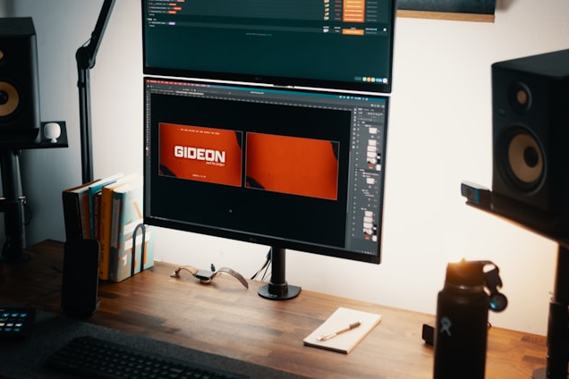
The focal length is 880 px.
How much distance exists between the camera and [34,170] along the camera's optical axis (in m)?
2.53

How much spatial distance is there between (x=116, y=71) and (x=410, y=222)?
2.89 feet

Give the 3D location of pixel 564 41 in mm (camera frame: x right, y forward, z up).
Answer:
(566, 1832, 301)

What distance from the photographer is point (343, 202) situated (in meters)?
1.85

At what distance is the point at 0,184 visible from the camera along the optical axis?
2.52 meters

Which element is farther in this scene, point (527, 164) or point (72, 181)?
point (72, 181)

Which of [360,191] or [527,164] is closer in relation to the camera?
[527,164]

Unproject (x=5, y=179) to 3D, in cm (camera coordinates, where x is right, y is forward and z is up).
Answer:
(-69, 214, 3)

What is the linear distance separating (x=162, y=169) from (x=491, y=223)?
75 cm

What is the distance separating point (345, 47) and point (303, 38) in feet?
0.31

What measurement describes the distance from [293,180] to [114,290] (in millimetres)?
509

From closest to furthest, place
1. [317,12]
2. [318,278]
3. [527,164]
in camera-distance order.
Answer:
[527,164], [317,12], [318,278]

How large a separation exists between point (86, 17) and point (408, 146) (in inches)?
37.9

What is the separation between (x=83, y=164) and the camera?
213cm

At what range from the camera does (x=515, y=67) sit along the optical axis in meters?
1.48

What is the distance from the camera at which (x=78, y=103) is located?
2.36 metres

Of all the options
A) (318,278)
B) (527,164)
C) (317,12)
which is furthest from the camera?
(318,278)

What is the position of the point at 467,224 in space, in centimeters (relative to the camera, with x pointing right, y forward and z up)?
(41, 200, -8)

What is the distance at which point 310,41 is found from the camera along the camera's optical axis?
1823 millimetres

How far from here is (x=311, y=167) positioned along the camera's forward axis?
185cm

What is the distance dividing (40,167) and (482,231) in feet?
4.19

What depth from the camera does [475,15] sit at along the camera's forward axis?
6.15ft

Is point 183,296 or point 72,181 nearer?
point 183,296
